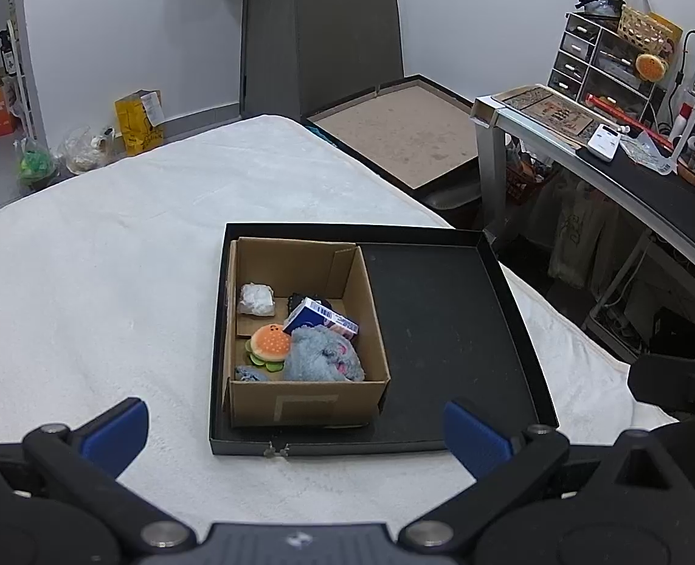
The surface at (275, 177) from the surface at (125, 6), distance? 1163 mm.
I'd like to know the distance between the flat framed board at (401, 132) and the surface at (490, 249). 439 mm.
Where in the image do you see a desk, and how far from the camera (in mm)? (668, 193), 576 mm
